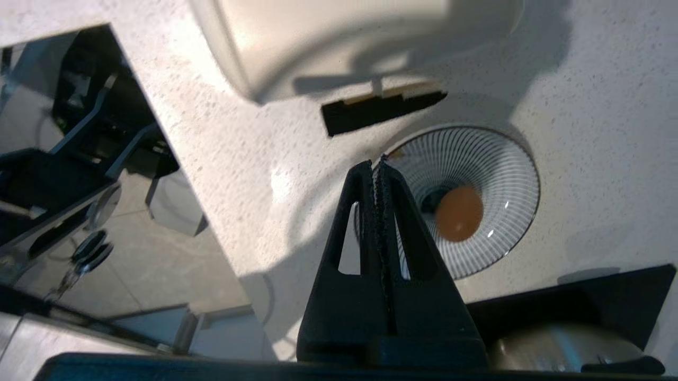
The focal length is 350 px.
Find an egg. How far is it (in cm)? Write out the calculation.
Location: (460, 207)
Edges: (454, 188), (464, 239)
Size in the image = √((464 − 454)² + (239 − 188)²) = 52 px
Actual size ≈ 4.8 cm
Depth = focal length × actual size / size in the image = 350 × 4.8 / 52 = 32.3 cm
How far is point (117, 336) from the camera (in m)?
0.40
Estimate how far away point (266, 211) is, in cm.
35.4
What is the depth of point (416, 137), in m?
0.29
